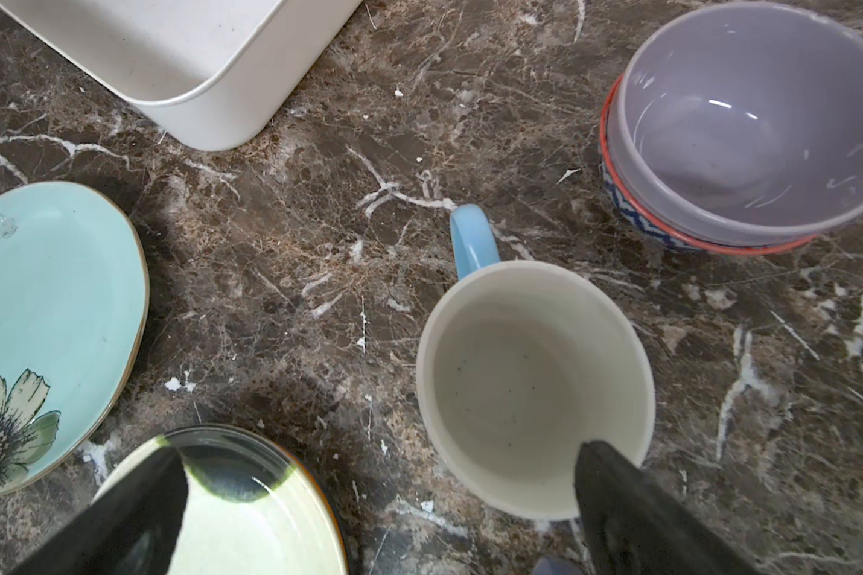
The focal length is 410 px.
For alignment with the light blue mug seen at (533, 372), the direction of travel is right.
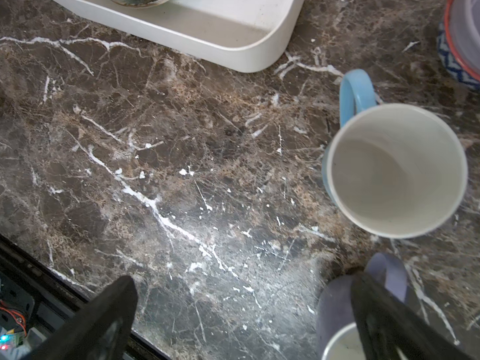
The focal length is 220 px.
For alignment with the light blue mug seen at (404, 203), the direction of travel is right.
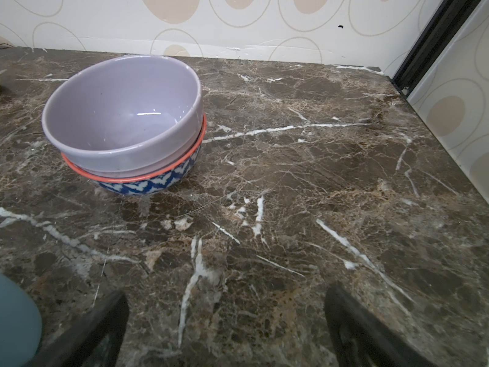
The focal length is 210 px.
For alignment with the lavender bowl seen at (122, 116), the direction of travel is left.
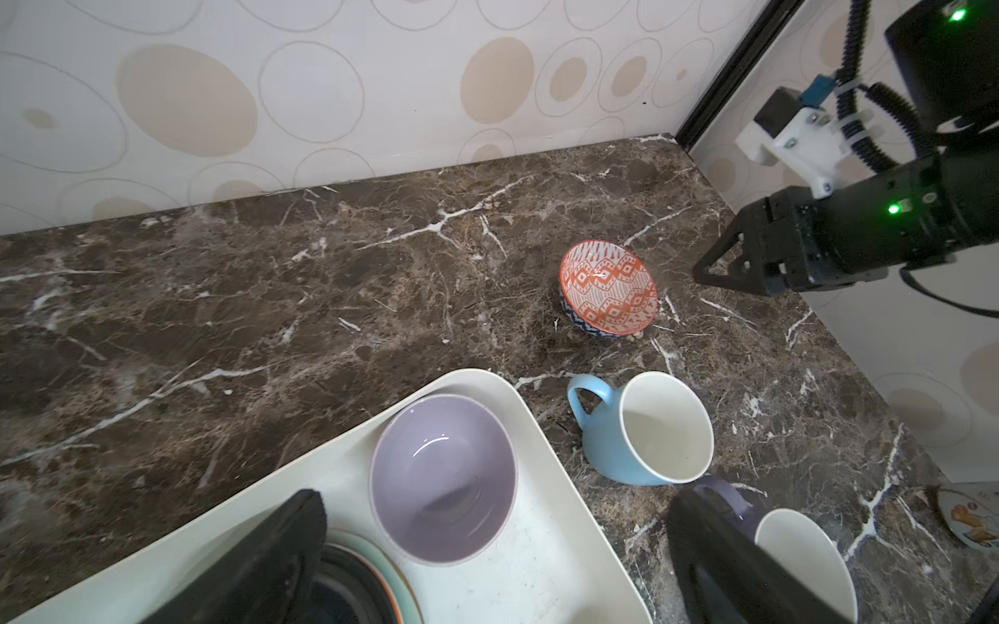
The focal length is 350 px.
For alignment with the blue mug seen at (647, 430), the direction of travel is right.
